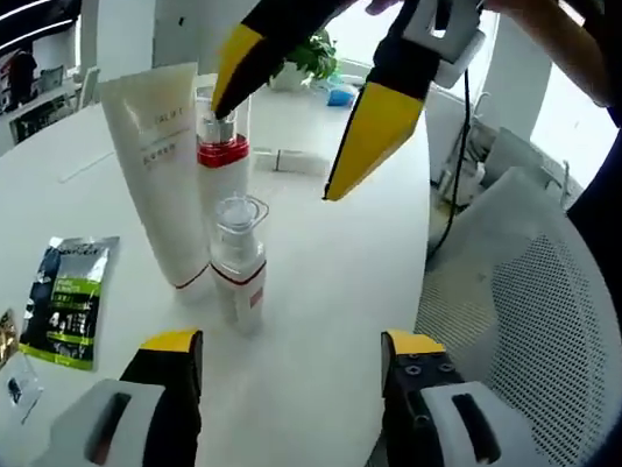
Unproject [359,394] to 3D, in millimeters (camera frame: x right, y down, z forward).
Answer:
(42, 132, 170)

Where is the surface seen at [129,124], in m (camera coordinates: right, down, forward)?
(-0.082, -0.050, 0.082)

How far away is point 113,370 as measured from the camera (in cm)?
13.0

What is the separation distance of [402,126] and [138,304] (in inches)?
9.50

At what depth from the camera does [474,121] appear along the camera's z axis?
5.165 feet

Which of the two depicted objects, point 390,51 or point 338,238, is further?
point 338,238

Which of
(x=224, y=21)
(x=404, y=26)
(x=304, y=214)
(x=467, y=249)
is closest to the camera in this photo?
(x=404, y=26)

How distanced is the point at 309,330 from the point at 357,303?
0.188 ft

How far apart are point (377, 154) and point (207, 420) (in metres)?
0.20

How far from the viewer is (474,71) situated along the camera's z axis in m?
1.49

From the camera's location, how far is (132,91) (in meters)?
0.07

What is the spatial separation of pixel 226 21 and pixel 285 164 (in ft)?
9.54

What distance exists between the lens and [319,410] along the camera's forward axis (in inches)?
6.12

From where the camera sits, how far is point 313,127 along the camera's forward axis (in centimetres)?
57.4

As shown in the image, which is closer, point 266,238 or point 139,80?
point 139,80

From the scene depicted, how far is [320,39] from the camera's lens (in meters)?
0.81

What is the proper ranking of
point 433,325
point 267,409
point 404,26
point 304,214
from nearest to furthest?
point 404,26 < point 267,409 < point 433,325 < point 304,214

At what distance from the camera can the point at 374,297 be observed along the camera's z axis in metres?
0.24

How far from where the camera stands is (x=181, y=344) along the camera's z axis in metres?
0.08

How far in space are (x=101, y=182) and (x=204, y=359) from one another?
0.33 m

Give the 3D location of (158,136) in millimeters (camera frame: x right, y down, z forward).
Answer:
(-77, -49, 101)

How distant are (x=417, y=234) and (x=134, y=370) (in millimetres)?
353

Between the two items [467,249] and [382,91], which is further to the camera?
[467,249]
